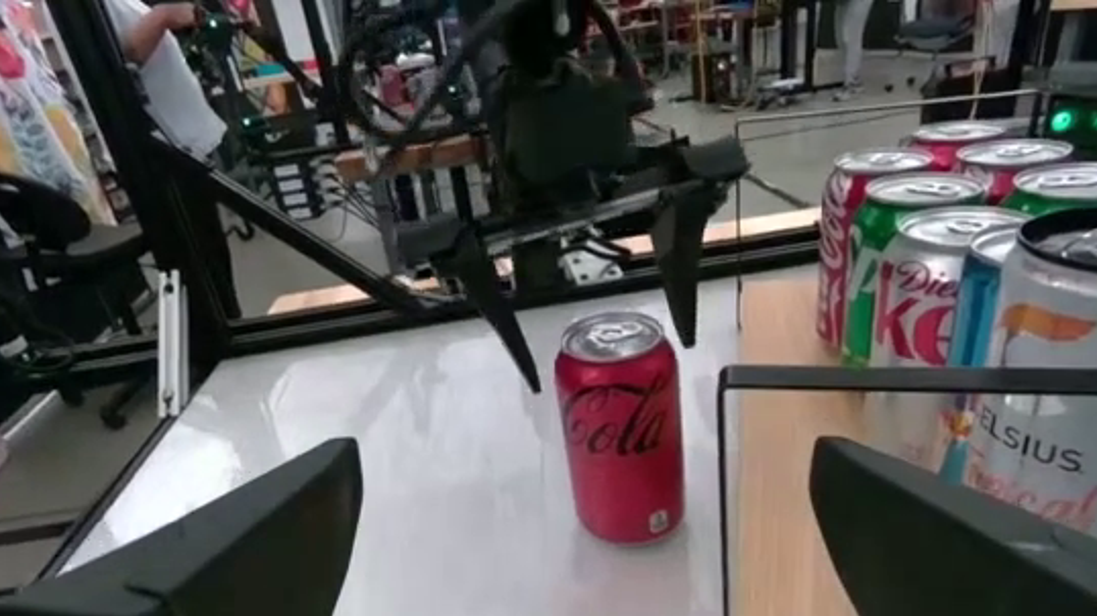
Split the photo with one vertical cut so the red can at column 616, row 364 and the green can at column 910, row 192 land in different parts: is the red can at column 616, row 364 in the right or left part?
left
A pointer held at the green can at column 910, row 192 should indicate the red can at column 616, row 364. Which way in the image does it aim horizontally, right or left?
left
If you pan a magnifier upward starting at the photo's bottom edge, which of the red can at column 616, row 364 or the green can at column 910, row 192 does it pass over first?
the red can
